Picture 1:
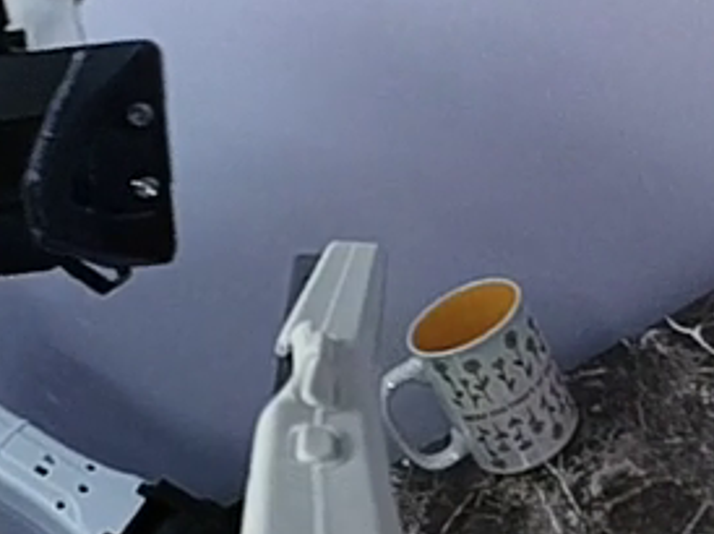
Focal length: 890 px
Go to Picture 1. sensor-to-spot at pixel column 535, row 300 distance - 74 centimeters
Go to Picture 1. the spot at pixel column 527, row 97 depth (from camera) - 69 centimeters
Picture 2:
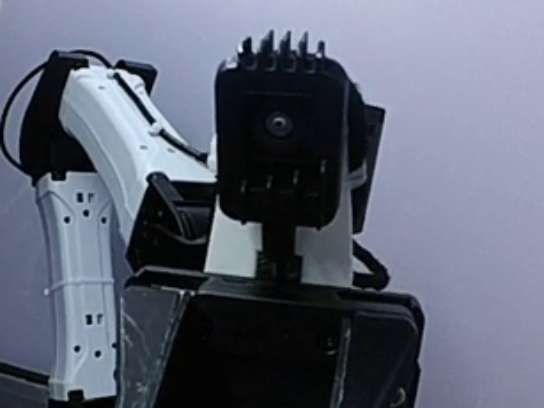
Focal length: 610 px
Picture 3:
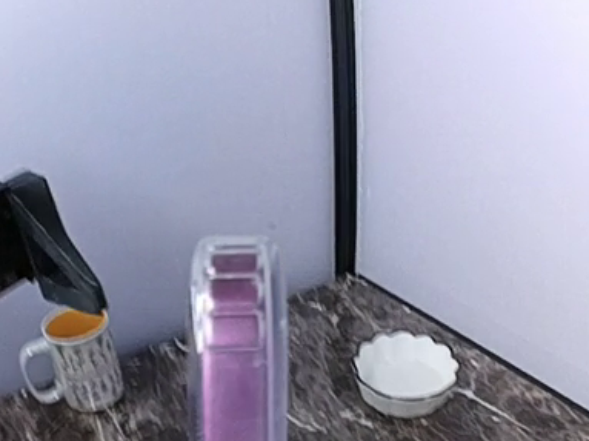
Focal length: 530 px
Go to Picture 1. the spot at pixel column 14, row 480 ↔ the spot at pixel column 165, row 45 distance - 33 centimeters
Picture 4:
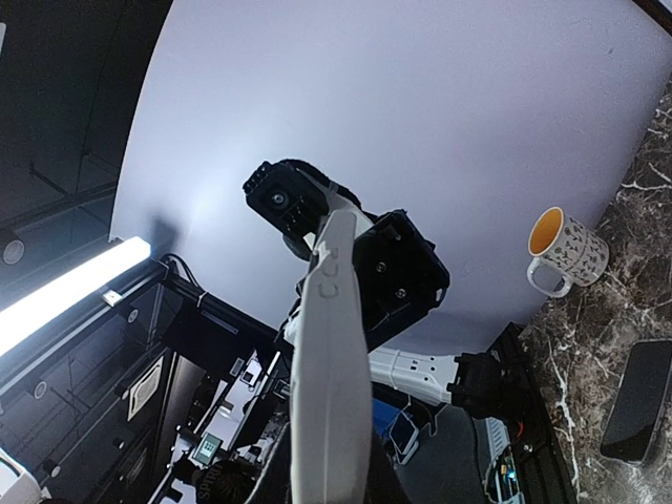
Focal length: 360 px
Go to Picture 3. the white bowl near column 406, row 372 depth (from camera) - 68 centimeters
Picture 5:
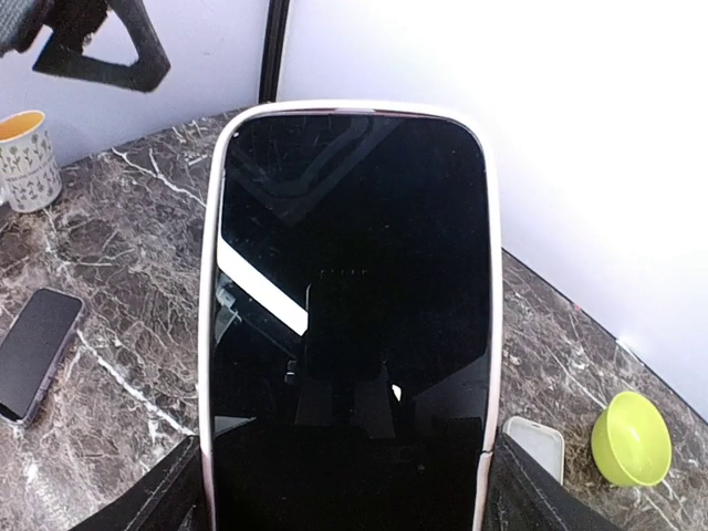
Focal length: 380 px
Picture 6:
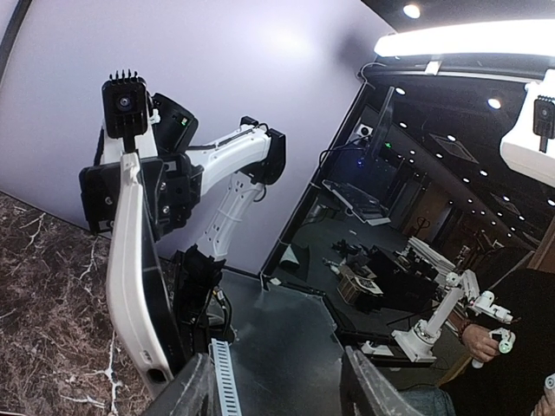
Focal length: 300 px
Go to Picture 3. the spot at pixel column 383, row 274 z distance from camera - 95 centimeters
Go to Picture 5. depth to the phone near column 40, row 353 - 27 centimeters
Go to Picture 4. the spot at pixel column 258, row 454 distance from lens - 329 centimeters
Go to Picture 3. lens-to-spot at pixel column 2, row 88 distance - 57 centimeters
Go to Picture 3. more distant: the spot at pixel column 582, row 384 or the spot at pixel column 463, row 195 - The spot at pixel column 463, row 195
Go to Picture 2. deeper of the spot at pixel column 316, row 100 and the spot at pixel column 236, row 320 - The spot at pixel column 236, row 320
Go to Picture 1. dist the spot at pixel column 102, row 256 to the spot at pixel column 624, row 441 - 47 centimeters
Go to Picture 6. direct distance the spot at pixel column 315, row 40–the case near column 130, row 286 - 83 centimeters
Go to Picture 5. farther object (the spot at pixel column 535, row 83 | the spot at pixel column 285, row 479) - The spot at pixel column 535, row 83
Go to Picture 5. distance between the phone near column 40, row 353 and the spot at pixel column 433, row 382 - 36 centimeters
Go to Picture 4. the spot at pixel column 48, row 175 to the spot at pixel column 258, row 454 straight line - 325 centimeters
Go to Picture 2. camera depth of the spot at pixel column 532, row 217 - 67 centimeters
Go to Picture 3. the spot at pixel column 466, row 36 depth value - 67 centimeters
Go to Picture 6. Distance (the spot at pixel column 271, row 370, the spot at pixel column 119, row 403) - 34 centimeters
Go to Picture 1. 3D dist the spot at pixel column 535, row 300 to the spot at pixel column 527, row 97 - 17 centimeters
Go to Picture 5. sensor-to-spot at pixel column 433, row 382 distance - 8 centimeters
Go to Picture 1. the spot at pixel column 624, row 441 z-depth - 60 centimeters
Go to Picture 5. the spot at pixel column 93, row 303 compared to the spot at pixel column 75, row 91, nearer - The spot at pixel column 93, row 303
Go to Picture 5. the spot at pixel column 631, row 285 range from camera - 44 centimeters
